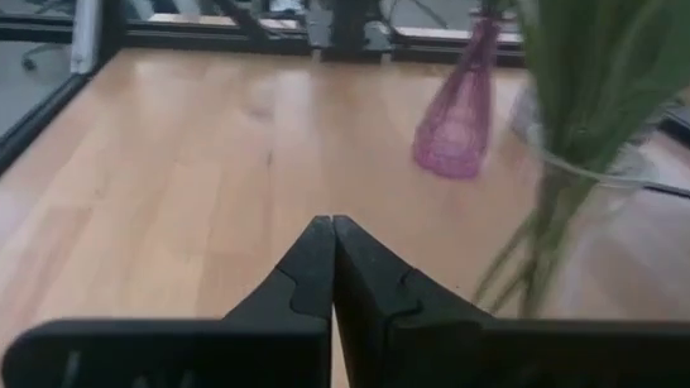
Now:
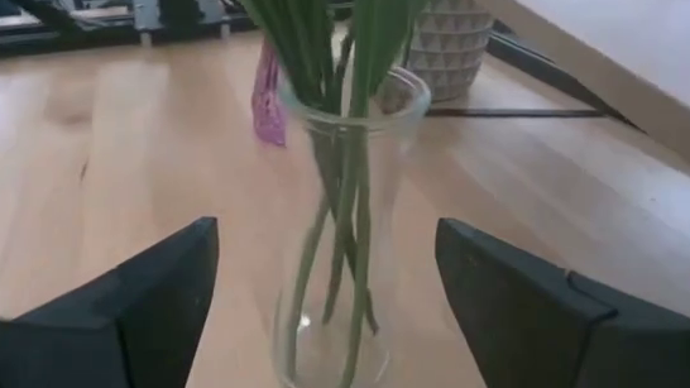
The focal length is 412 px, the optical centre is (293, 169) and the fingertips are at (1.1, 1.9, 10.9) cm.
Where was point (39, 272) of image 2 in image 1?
[241, 233]
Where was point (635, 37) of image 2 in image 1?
out of view
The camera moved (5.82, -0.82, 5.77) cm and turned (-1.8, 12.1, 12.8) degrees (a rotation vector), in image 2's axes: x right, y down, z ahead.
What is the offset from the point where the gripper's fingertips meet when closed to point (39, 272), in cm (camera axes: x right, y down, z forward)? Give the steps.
In image 1: (241, 233)
Lens distortion: small
Corrected for the turn = (241, 233) rotated by (1.8, -12.1, -12.8) degrees = (165, 243)
Disparity in x = 165 - 39 = 126 px
Pixels from centre = 165 - 293 = -128 px
Depth = (focal length * move right - pixels from centre * move ahead) / disparity = (412 * 5.82 - (-128) * 5.77) / 126 = (2397.84 - (-738.56)) / 126 = 3136.4 / 126 = 24.9 cm
Right of the camera ~ -15.5 cm
Down from the camera ~ 6.3 cm
From the fingertips = (right, down, depth) - fingertips = (-15.5, 6.3, 24.9) - (1.1, 1.9, 10.9) = (-16.6, 4.4, 14.0) cm
Between the fingers? no
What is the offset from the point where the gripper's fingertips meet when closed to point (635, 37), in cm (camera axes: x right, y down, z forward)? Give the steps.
In image 1: out of view, so can't triangulate
Estimated depth ~ 14.1 cm
Right of the camera ~ 11.9 cm
Down from the camera ~ -4.6 cm
From the fingertips = (right, down, depth) - fingertips = (11.9, -4.6, 14.1) - (1.1, 1.9, 10.9) = (10.8, -6.5, 3.2) cm
Between the fingers? no
